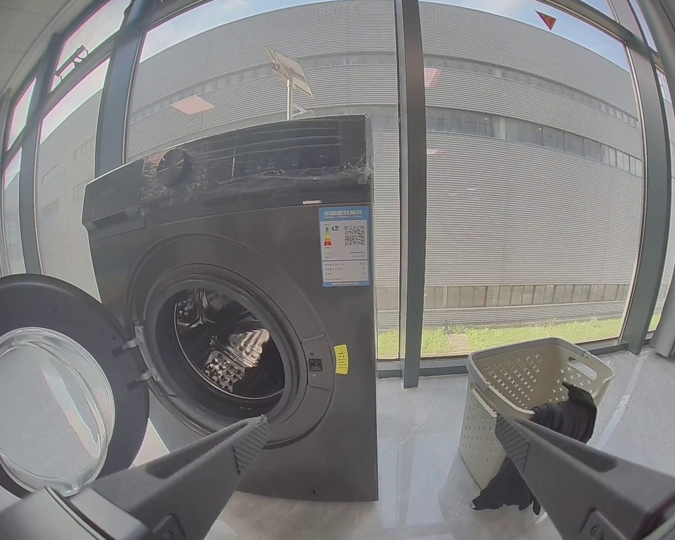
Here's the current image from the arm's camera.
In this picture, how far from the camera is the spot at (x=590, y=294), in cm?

88.9 centimetres.

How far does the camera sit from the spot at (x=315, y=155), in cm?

31.5 centimetres.

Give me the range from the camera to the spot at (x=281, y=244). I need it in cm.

34.8 centimetres.

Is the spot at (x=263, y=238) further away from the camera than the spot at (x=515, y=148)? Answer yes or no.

No.

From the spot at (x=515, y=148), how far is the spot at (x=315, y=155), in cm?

98.8 centimetres.

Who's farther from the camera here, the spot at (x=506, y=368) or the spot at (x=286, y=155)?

The spot at (x=506, y=368).

